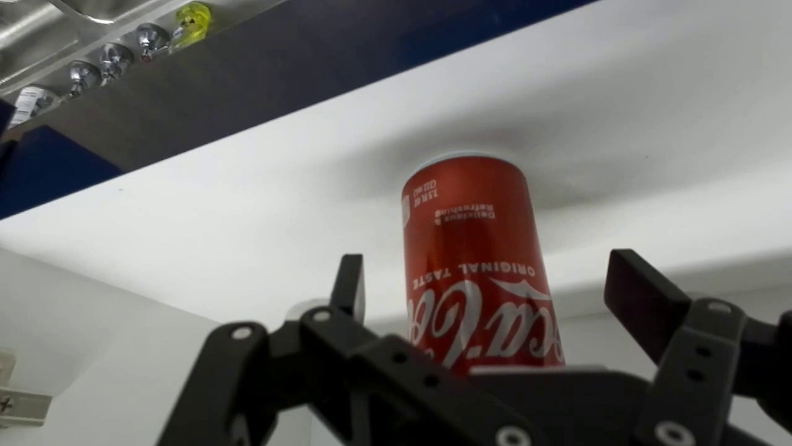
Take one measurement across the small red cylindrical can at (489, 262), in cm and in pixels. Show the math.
Real size: about 5.3 cm
Endpoints: (406, 271), (541, 257)
Apparent size = sqrt((541 - 406)^2 + (271 - 257)^2) = 136 px
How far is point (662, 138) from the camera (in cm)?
18.4
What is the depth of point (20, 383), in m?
0.236
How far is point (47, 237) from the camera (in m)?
0.239
